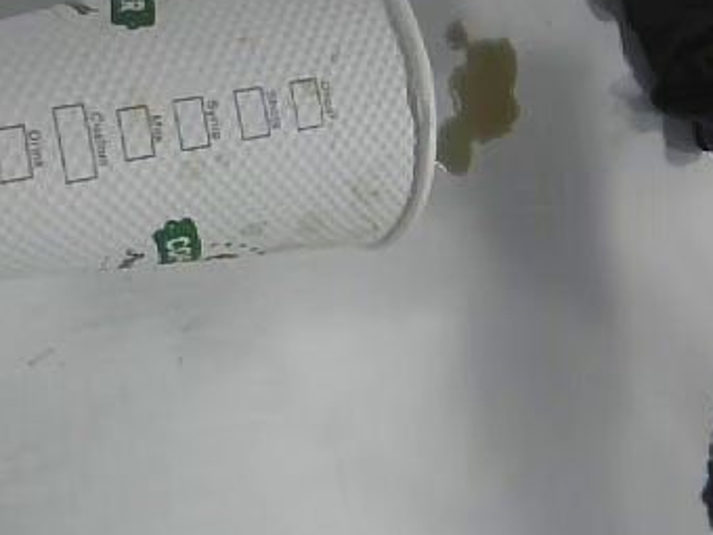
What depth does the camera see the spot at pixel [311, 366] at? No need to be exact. 380 millimeters.
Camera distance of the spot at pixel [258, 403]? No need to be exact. 369 millimeters.
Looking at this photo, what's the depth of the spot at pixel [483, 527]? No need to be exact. 427 millimeters.
